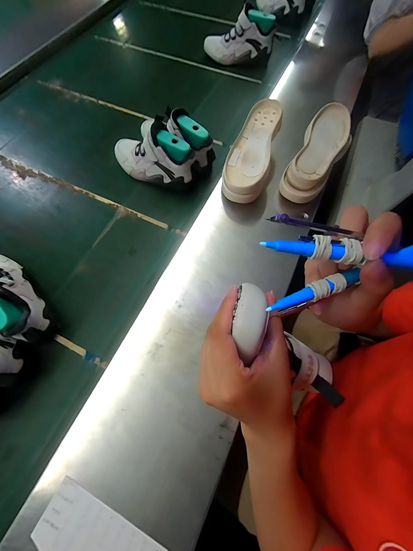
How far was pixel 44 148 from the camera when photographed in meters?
0.584

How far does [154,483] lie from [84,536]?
10.1cm

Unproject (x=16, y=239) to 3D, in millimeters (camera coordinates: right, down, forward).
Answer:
(-437, -83, 489)

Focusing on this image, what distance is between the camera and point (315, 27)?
76.1 centimetres

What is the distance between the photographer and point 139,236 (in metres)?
0.488

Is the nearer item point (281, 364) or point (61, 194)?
point (281, 364)

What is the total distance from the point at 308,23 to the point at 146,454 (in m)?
1.506

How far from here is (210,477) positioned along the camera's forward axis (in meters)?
0.312

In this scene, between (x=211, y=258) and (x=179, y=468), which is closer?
(x=179, y=468)

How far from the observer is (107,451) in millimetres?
322

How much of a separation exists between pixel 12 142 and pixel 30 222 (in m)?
0.277

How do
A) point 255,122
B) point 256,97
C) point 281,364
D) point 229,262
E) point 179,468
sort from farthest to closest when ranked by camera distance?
point 256,97
point 255,122
point 229,262
point 179,468
point 281,364

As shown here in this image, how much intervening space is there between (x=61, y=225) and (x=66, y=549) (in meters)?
0.553

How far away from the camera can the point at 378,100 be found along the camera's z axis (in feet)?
2.528

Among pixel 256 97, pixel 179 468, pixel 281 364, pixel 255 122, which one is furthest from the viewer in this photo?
pixel 256 97

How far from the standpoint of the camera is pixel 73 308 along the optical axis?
16.94 inches

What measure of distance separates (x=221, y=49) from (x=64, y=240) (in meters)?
0.764

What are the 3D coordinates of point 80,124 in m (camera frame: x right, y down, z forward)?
(-0.366, -0.438, 0.618)

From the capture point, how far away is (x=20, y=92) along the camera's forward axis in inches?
26.17

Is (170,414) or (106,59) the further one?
(106,59)

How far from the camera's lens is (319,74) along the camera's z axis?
0.926 meters

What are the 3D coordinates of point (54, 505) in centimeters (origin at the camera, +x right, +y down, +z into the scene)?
(-21.5, 32.6, 30.1)

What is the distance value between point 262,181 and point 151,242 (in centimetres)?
27.4
